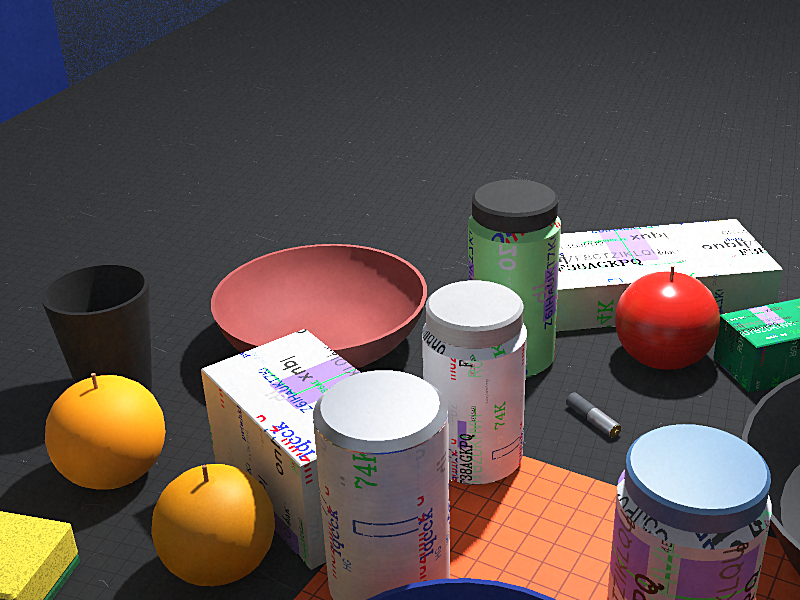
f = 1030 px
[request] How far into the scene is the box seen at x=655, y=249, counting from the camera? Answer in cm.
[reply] approx. 82 centimetres
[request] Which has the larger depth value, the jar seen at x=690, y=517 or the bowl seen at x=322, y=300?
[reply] the bowl
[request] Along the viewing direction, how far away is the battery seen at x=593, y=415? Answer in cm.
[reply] approx. 68 centimetres
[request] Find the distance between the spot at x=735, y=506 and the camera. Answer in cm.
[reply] approx. 47 centimetres
